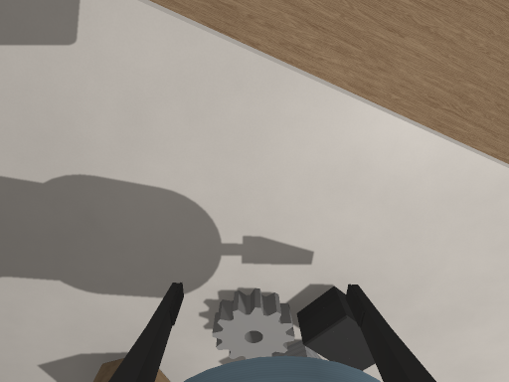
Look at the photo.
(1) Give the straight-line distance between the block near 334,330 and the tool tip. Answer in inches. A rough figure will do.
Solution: 2 in.
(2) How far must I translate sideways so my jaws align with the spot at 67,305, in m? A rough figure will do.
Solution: 0.14 m to the left.
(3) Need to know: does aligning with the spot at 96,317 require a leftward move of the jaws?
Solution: Yes.
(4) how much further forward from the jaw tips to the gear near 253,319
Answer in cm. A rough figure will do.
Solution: 1 cm.
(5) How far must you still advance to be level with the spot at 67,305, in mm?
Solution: 27 mm.
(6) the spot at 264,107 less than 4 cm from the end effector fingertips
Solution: No.
